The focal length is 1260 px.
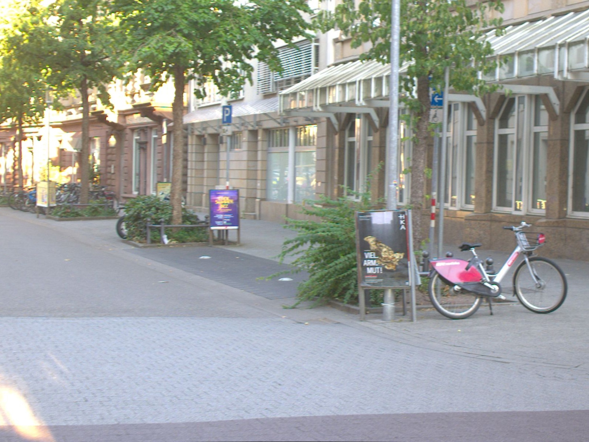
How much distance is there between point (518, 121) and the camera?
25.2m

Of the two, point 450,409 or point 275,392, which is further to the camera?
point 275,392

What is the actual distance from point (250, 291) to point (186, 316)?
3.71 metres

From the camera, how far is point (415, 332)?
13.5 metres

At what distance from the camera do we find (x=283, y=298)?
56.4ft

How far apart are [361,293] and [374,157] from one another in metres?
16.9

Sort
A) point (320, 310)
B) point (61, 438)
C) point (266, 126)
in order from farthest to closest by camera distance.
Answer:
1. point (266, 126)
2. point (320, 310)
3. point (61, 438)

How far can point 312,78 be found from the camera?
121 ft

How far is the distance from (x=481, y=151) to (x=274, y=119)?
14.6 metres

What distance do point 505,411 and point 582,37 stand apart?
11.8 metres

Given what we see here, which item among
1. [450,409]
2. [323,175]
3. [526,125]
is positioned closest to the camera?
[450,409]

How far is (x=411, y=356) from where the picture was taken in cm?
1167

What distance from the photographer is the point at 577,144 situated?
22301 millimetres

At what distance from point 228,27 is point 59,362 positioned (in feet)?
58.9

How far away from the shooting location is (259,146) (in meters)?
42.0

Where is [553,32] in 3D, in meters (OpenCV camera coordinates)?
(4.39, -3.18, 21.41)

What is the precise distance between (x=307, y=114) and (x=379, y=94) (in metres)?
6.47

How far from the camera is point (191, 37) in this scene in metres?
26.5

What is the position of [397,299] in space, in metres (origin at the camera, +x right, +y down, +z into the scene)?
(1.29, 0.98, 15.91)

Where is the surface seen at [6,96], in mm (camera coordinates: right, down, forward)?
(-12163, -5207, 53106)

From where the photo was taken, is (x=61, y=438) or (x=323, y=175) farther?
(x=323, y=175)

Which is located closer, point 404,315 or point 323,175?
point 404,315

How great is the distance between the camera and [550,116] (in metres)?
23.8
